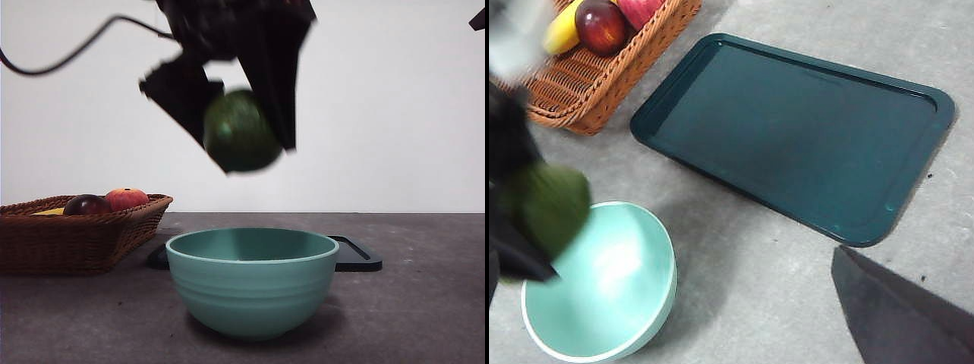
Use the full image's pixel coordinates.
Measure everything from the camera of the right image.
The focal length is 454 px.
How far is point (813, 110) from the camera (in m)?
0.424
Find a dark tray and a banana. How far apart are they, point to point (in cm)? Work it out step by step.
Dark tray: at (798, 138), depth ≈ 41.2 cm
Banana: at (571, 16), depth ≈ 55.3 cm
Difference across the image ≈ 27.9 cm
Depth difference = 55.3 - 41.2 = 14.1 cm
Total distance = √(difference across the image² + depth difference²) = √(27.9² + 14.1²) = 31.3 cm
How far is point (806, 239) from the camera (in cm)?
35.9
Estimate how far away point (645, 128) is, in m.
0.478
